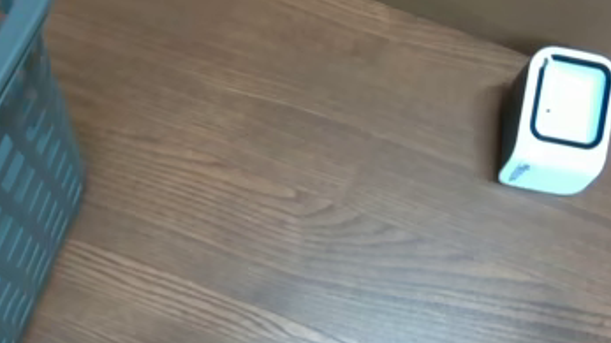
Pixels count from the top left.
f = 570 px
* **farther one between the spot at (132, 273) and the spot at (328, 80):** The spot at (328, 80).
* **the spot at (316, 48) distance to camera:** 64.0 cm.
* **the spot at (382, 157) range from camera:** 59.5 cm.
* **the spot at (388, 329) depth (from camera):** 52.5 cm.
